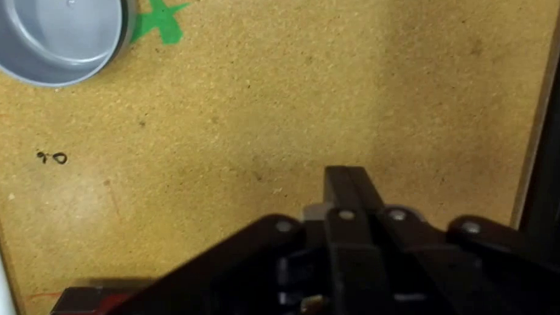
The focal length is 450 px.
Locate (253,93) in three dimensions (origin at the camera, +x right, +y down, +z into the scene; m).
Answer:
(-0.025, -0.060, 0.419)

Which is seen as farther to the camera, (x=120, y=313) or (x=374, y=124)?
(x=374, y=124)

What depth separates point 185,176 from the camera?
0.45 metres

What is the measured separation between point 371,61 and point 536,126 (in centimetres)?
17.4

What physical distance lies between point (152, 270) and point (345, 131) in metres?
0.26

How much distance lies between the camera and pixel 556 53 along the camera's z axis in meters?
0.41

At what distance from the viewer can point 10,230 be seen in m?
0.47

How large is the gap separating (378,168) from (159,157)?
8.61 inches

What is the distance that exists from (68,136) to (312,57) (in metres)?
0.25

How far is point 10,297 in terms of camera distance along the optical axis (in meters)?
0.50

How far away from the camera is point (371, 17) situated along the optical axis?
394 millimetres

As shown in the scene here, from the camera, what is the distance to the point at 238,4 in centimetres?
38.8

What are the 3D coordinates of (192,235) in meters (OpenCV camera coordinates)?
(-0.094, 0.083, 0.476)

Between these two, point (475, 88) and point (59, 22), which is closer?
point (59, 22)

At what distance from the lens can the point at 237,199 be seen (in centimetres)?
46.1

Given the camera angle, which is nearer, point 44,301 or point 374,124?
point 374,124

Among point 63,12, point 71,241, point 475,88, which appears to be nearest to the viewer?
point 63,12

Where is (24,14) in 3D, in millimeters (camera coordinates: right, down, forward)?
(-227, -127, 386)

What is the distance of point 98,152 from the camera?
43.9 cm

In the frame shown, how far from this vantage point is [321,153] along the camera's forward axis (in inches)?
17.42

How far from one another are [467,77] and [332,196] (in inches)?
12.60

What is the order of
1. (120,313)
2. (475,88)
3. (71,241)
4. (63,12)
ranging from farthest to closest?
(71,241) > (475,88) > (63,12) > (120,313)

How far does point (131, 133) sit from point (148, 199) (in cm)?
7.3
